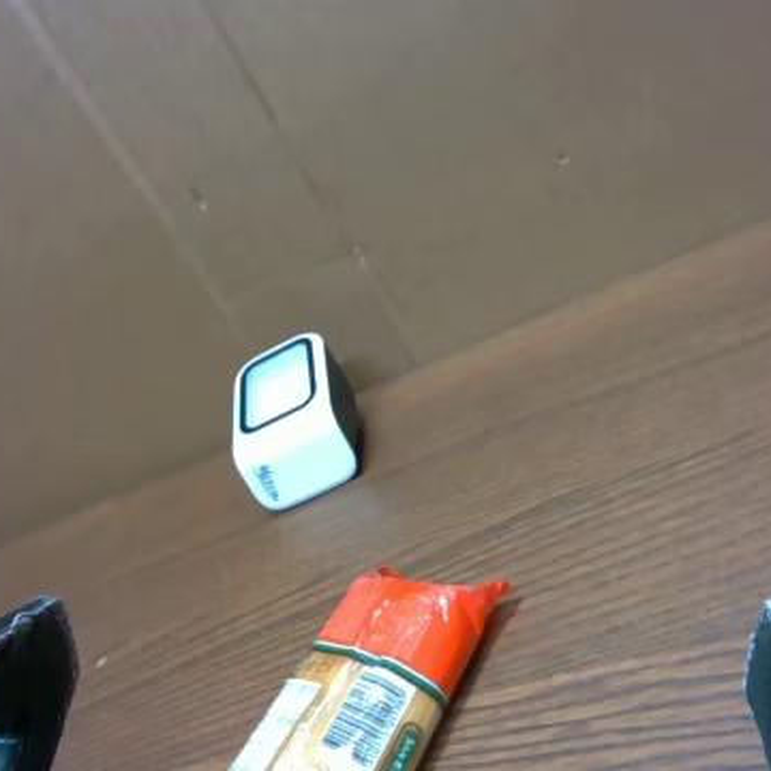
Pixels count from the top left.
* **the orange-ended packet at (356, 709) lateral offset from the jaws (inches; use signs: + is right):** -0.9
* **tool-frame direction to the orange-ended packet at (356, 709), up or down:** down
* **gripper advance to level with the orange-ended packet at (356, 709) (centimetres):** 13.9
